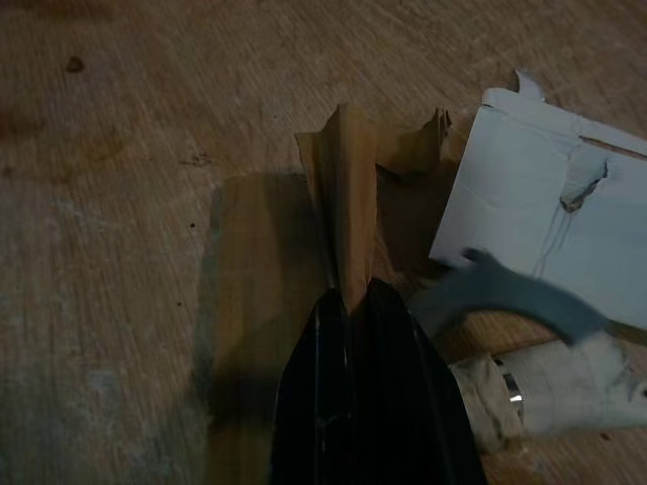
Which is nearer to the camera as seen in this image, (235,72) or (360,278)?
(360,278)

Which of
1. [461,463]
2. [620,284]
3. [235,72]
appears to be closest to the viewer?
[461,463]

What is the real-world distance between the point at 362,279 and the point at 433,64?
0.412ft

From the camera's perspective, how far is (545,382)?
0.325ft

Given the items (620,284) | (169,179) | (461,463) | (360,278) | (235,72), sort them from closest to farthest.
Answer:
(461,463) < (360,278) < (620,284) < (169,179) < (235,72)

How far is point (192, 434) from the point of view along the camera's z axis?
0.11 meters

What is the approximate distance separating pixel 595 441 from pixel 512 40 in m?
0.17

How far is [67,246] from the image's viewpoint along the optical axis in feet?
0.44

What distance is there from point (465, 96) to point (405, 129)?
0.05 m

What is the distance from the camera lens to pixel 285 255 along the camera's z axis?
0.13 metres

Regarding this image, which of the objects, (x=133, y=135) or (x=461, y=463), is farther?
(x=133, y=135)

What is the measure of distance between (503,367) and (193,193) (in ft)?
0.37

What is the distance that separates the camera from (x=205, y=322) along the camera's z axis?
5.00 inches

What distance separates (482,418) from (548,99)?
0.456 ft

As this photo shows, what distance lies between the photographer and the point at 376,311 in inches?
3.49

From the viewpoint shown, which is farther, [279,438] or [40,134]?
[40,134]

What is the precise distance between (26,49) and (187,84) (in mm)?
78

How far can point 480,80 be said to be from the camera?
17.9cm

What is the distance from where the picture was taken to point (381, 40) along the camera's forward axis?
0.19m

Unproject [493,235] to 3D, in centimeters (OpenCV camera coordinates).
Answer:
(4.9, 0.0, 11.7)

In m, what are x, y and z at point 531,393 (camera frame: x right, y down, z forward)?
(0.050, 0.038, 0.098)

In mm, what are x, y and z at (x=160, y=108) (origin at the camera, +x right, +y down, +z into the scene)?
(-65, -51, 167)

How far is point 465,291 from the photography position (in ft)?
0.35
